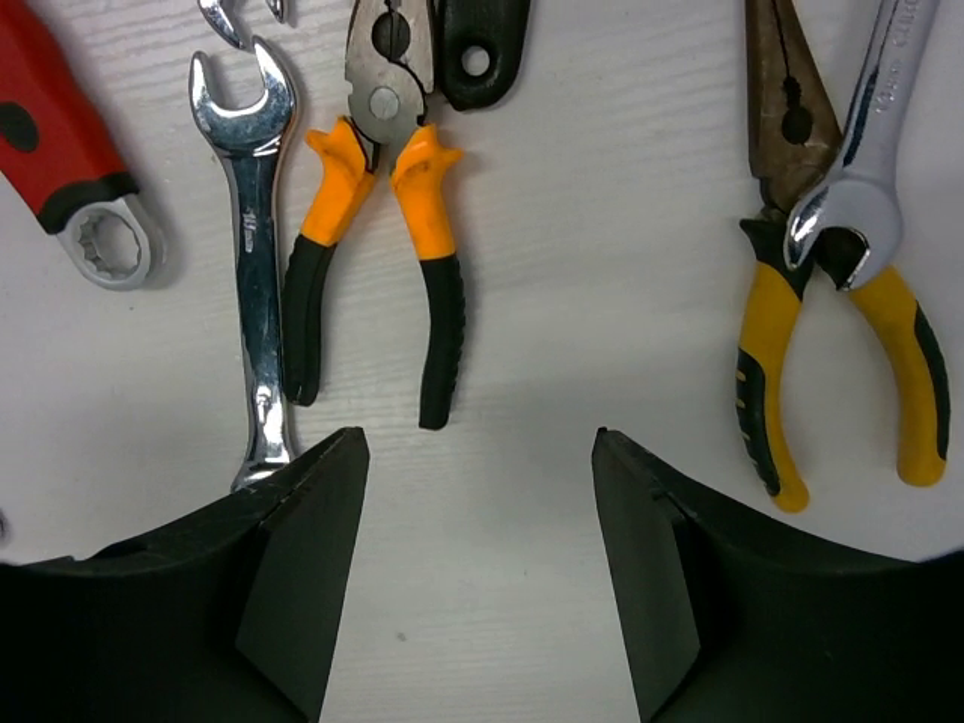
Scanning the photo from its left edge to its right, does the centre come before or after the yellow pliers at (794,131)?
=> before
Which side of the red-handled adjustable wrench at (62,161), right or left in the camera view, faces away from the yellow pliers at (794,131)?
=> left
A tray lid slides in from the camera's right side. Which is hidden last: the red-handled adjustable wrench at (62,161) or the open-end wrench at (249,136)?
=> the red-handled adjustable wrench
